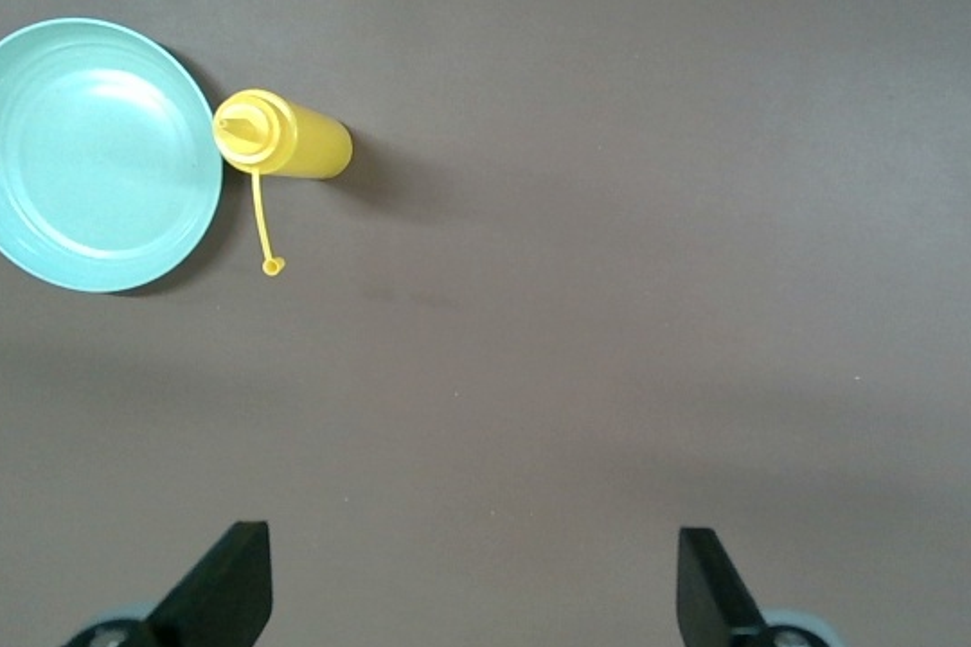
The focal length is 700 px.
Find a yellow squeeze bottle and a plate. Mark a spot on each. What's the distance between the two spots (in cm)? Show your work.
Yellow squeeze bottle: at (267, 133), depth ≈ 38.2 cm
Plate: at (87, 160), depth ≈ 52.7 cm
Gap in the image plane ≈ 19.3 cm
Depth gap = 52.7 − 38.2 = 14.5 cm
Total distance = √(gap in the image plane² + depth gap²) = √(19.3² + 14.5²) = 24.1 cm
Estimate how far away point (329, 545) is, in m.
0.573
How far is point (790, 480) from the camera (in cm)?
55.9
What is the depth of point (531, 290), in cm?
53.9
